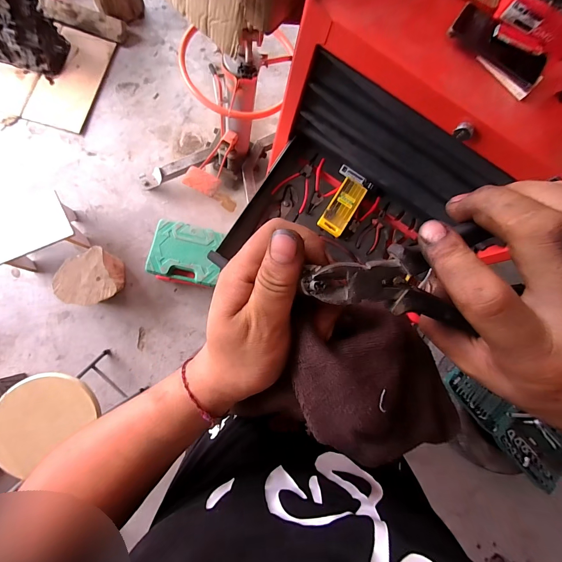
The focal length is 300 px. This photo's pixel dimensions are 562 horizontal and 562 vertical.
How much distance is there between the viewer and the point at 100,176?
1.388 m

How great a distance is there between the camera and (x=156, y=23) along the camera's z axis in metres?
1.505

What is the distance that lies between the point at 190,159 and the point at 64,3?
1001 mm

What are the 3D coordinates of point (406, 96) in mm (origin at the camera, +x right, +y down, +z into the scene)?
(219, -321, 521)

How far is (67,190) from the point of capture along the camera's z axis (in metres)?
1.356

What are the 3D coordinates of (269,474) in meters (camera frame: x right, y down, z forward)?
(-0.010, 0.168, 0.264)

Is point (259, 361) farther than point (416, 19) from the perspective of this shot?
No

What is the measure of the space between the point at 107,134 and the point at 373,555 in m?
1.719

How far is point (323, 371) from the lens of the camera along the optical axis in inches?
7.03

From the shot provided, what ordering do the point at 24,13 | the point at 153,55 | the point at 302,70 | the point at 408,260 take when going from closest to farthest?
the point at 408,260 < the point at 302,70 < the point at 24,13 < the point at 153,55

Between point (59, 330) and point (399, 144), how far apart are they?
1433 mm

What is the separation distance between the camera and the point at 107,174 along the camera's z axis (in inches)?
54.75

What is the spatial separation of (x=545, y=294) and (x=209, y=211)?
4.617 ft

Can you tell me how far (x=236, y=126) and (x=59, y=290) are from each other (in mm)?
925

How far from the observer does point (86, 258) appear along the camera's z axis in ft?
3.795

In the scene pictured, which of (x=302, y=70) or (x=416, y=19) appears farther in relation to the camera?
(x=302, y=70)

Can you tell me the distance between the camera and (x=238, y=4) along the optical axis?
0.483 meters

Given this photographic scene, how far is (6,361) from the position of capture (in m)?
1.211

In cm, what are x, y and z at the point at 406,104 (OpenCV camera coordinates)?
(22.4, -31.4, 53.4)

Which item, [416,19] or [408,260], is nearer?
[408,260]

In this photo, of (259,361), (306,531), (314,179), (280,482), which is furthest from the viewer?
(314,179)

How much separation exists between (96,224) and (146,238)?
218mm

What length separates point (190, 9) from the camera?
0.539 meters
